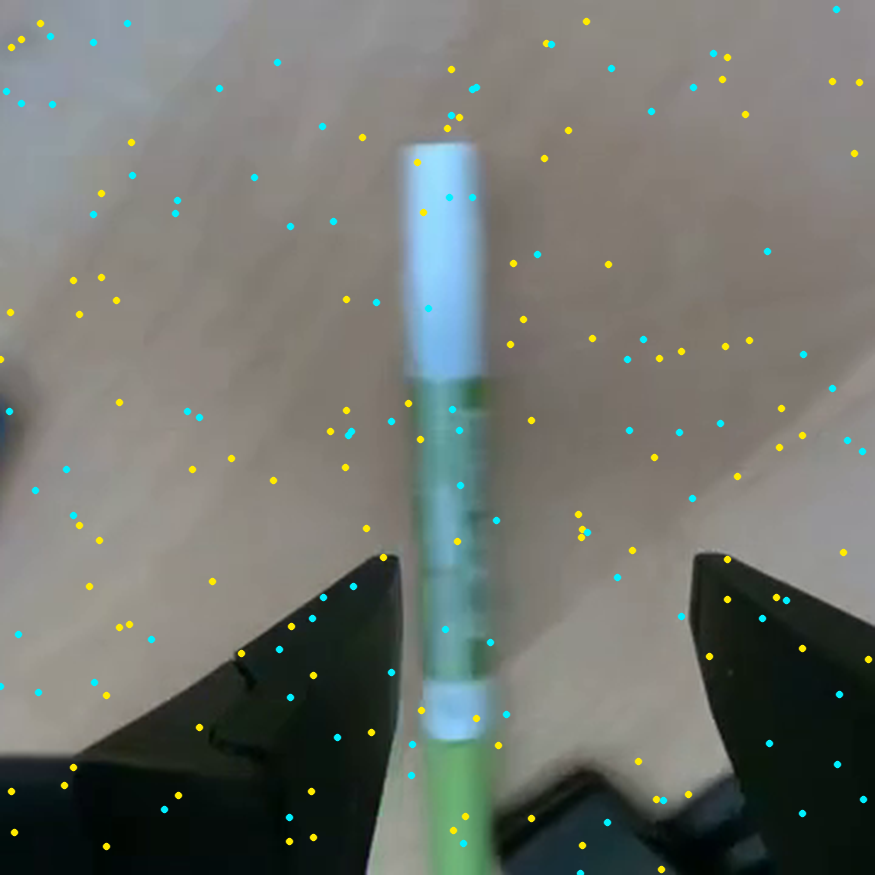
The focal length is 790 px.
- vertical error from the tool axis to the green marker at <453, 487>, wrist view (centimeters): 1 up
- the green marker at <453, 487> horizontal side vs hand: left
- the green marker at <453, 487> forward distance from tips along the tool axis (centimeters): 1
